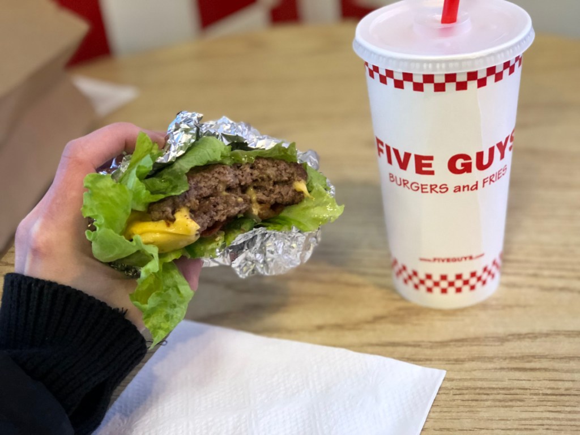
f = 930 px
Using depth, how far is the aluminum foil wrapper located at (255, 240) from the spot at pixel (462, 32)? In cm, please. Tell me briefly.
Answer:
Looks like 14.3 cm.
What's the 3D distance the lettuce wrapped burger located at (195, 212) to the beef patty located at (234, 193)? In cm, please. Tell me briefly.
Answer:
The distance is about 2.4 cm.
The lettuce wrapped burger located at (195, 212) is less than 80 cm from camera, true? (yes/no)
Answer:
yes
